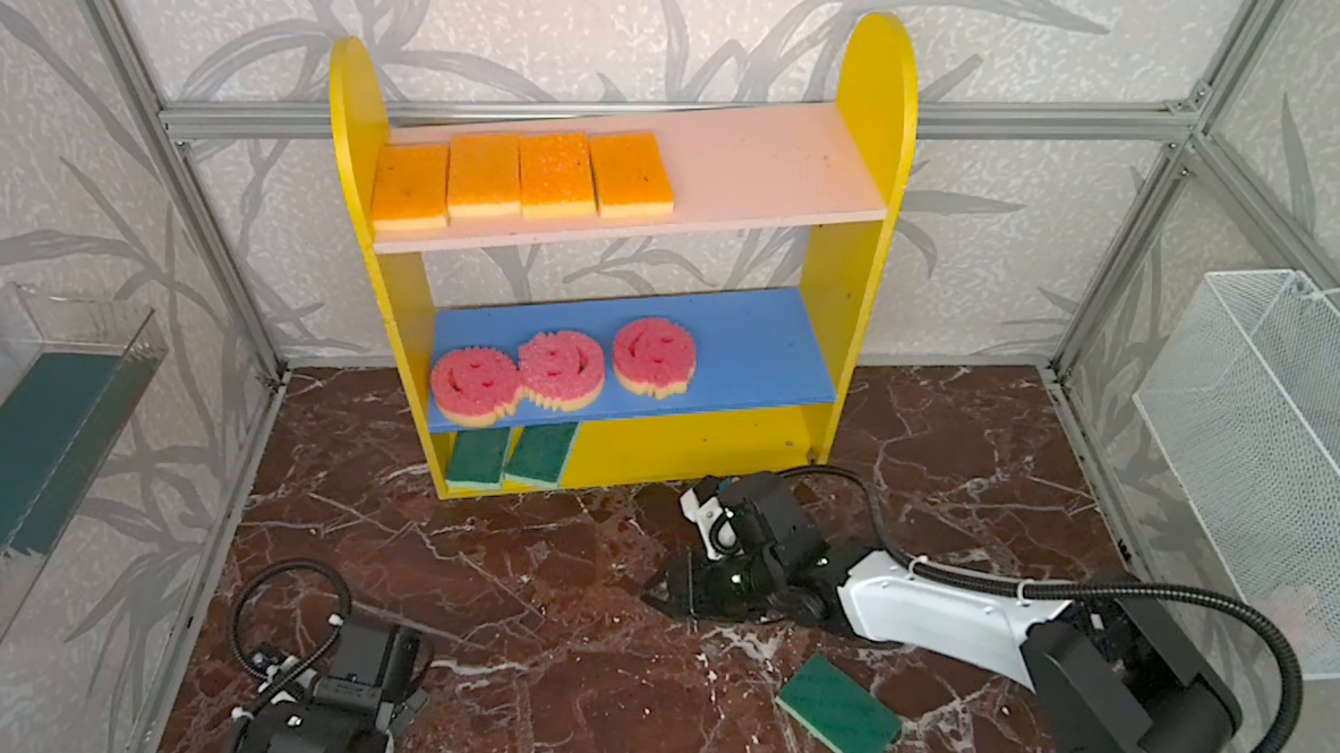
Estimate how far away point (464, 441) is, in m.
1.114
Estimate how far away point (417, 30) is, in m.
0.907
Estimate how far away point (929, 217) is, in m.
1.100
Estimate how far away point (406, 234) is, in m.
0.780
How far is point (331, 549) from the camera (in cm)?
103.6
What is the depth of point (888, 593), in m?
0.631
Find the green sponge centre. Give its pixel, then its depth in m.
(536, 454), 1.097 m
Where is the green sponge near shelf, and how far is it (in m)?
(476, 459), 1.092 m
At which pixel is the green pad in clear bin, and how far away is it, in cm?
(73, 411), 68.3 cm
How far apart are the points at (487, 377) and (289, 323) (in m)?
0.424
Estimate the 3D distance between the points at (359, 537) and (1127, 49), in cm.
106.3
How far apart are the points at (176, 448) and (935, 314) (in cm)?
105.1
